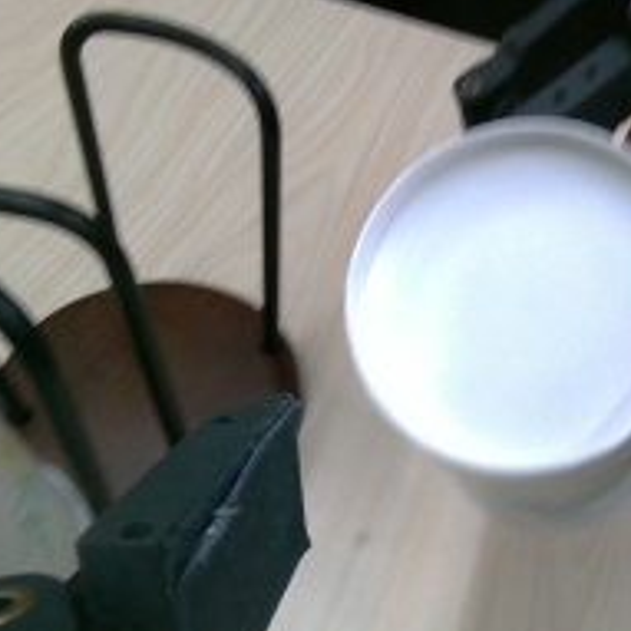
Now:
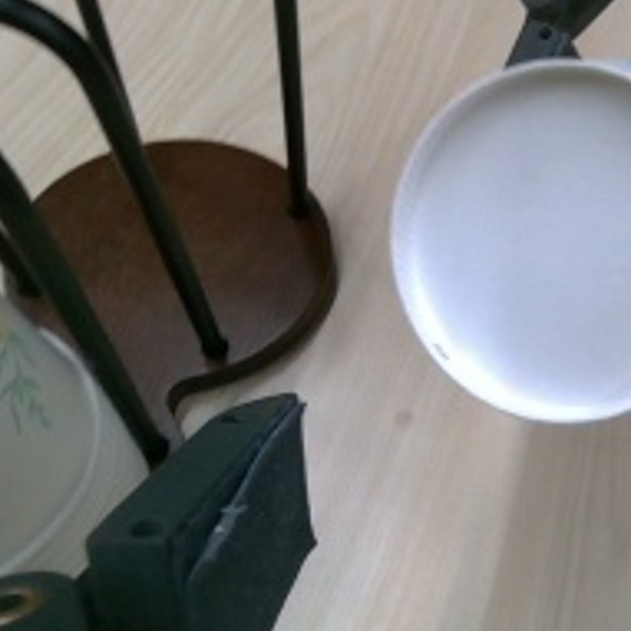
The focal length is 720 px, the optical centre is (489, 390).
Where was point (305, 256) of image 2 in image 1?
[275, 388]
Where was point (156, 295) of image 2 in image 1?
[136, 424]
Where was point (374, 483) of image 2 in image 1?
[333, 601]
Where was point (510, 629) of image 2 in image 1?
out of view
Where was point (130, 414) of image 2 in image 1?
hidden
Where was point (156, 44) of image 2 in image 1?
[144, 192]
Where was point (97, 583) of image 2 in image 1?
on the gripper
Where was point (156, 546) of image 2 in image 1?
on the gripper
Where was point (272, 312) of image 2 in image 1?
hidden
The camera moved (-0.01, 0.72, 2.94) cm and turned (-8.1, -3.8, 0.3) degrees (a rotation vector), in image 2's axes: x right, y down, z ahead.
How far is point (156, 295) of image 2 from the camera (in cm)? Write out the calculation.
Match in image 1: (136, 424)
Lens distortion: small
With the camera's turn undone = (136, 424) rotated by (8.1, 3.8, -0.3) degrees = (192, 324)
Disparity in x = 192 − 156 = 36 px
Pixels from centre = 192 − 489 = -297 px
Depth = (focal length × move right − pixels from centre × move ahead) / disparity = (720 × (-0.01) − (-297) × 2.94) / 36 = (-7.2 − (-873.18)) / 36 = 865.98 / 36 = 24.1 cm
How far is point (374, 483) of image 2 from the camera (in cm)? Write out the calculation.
Match in image 1: (333, 601)
Lens distortion: small
With the camera's turn undone = (333, 601) rotated by (8.1, 3.8, -0.3) degrees = (387, 493)
Disparity in x = 387 − 374 = 13 px
Pixels from centre = 387 − 489 = -102 px
Depth = (focal length × move right − pixels from centre × move ahead) / disparity = (720 × (-0.01) − (-102) × 2.94) / 13 = (-7.2 − (-299.88)) / 13 = 292.68 / 13 = 22.5 cm
